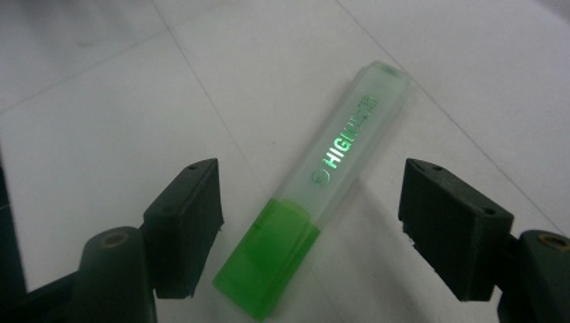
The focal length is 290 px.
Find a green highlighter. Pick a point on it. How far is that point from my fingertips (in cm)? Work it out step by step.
Where the fingertips would meet: at (307, 183), depth ≈ 11.2 cm
Green highlighter: at (260, 267), depth ≈ 10.6 cm
Forward = object depth - fingertip depth = 10.6 - 11.2 = -0.6 cm
Right of the fingertips ≈ -1.8 cm
Down from the fingertips ≈ 3.0 cm
Straight-line distance = sqrt(forward^2 + right^2 + down^2) = sqrt((-0.6)^2 + (-1.8)^2 + 3.0^2) = 3.5 cm
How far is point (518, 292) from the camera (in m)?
0.06
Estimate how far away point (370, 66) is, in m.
0.14
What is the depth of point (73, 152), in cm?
14.2
